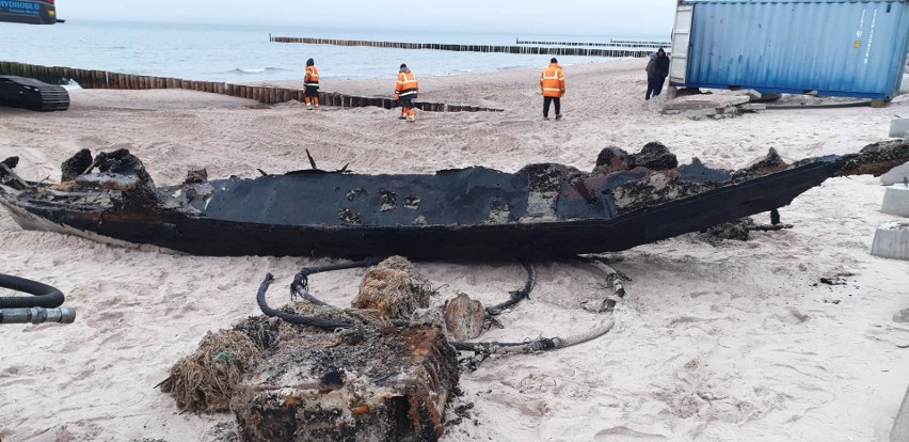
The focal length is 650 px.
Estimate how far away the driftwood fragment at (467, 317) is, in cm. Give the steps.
Endpoints: (463, 292), (463, 341)
Actual span ~ 31.1 cm
Apparent span = 341 - 292 = 49 px
Depth = focal length * actual span / apparent span = 650 * 31.1 / 49 = 412.6 cm
